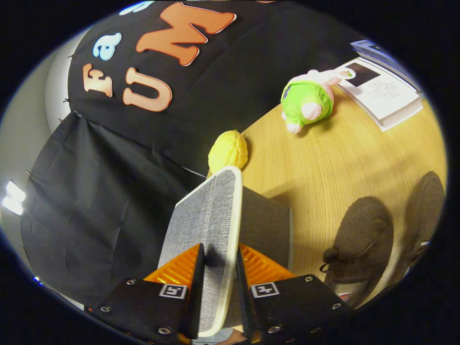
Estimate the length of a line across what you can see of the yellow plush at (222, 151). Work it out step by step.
Physical size ≈ 13.0 cm
Edge pixels: (208, 154), (246, 147)
Apparent size = √((246 − 208)² + (154 − 147)²) = 39 px
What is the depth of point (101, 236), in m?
0.721
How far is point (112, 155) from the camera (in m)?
0.886
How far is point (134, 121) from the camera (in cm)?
81.9
